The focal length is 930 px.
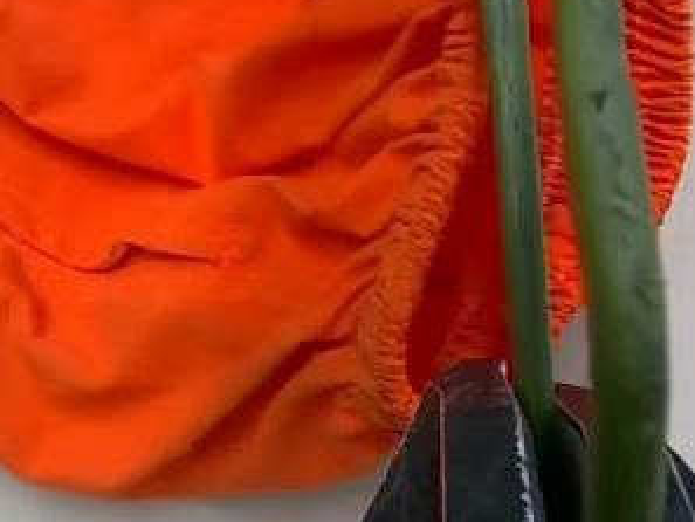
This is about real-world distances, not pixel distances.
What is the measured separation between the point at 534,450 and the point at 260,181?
0.083 m

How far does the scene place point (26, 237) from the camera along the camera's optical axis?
0.157 metres

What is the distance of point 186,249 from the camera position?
149 mm

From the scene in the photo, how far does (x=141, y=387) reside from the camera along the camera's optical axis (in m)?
0.143

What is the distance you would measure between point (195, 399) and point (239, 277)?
0.065ft

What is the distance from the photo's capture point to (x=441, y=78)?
118 mm

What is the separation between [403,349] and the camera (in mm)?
114

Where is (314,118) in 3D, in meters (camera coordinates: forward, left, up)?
(0.151, 0.005, 0.023)

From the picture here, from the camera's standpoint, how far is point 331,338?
130 millimetres

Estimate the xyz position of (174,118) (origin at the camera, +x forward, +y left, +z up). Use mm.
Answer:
(160, 28, 23)

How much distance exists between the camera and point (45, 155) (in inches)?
6.41

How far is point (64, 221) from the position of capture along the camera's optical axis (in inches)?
6.22

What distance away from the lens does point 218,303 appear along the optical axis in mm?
143

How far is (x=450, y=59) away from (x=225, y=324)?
2.08 inches

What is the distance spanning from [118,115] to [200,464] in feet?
0.193

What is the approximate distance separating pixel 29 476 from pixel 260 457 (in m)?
0.046

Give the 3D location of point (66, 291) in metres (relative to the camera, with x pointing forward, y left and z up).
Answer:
(0.152, 0.044, -0.005)
